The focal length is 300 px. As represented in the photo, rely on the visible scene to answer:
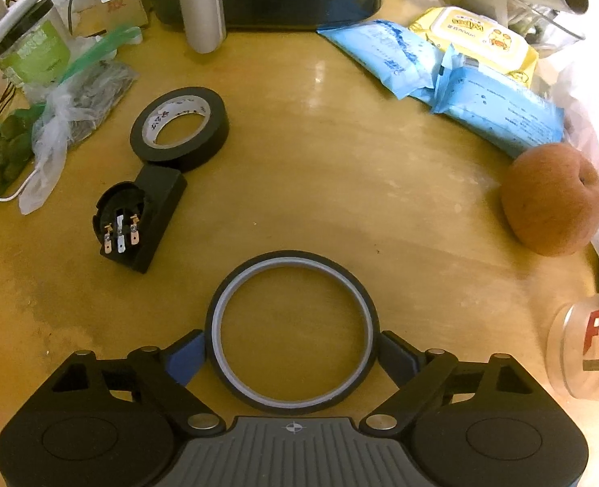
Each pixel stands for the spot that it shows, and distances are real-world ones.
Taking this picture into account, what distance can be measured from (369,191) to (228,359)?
13.1cm

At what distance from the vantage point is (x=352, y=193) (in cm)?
18.7

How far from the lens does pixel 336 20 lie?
0.767ft

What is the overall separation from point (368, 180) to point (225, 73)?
15.6cm

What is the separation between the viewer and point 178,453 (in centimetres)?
4.4

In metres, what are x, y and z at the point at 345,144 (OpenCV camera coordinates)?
(0.031, -0.068, 0.200)

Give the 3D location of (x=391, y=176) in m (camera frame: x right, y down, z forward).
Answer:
(0.061, -0.045, 0.191)

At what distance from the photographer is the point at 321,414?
0.475 ft

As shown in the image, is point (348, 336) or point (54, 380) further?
point (348, 336)

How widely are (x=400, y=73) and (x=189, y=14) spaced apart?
0.17m

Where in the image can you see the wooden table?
[337,191]

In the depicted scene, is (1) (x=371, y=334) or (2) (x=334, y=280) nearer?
(1) (x=371, y=334)

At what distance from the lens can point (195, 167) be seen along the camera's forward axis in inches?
7.61

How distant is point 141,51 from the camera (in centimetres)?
25.4

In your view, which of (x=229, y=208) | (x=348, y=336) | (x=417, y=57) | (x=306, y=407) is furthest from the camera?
(x=417, y=57)

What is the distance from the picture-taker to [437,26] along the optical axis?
219mm

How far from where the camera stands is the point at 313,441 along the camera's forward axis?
0.165 feet

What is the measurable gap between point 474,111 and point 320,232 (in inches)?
5.80
